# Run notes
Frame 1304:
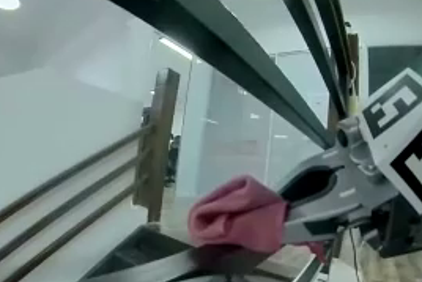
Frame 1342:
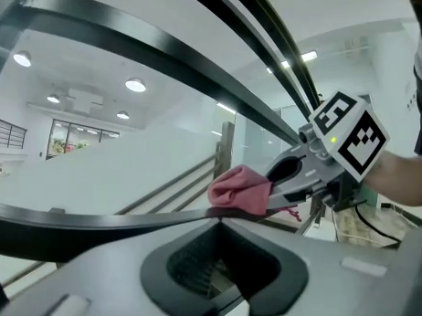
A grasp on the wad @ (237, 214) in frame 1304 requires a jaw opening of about 8.3 cm.
